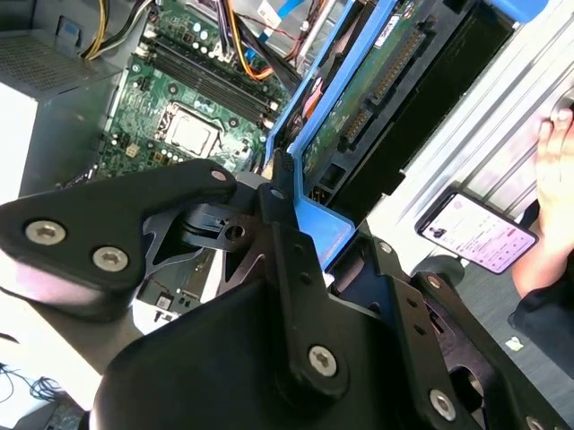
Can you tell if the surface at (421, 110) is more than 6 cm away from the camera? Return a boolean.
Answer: true
